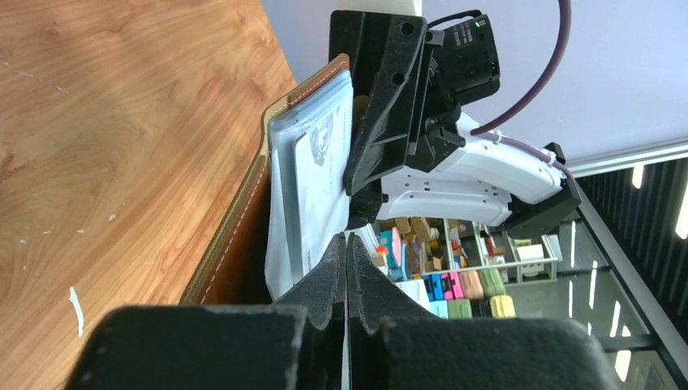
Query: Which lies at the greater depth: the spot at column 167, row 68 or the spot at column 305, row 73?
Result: the spot at column 305, row 73
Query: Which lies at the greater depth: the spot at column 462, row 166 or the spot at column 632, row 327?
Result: the spot at column 632, row 327
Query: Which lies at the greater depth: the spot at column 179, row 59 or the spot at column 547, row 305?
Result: the spot at column 547, row 305
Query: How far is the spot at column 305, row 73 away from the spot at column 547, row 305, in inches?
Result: about 177.8 in
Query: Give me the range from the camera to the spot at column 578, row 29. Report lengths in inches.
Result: about 24.1 in
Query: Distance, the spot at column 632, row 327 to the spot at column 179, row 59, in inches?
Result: about 194.4 in
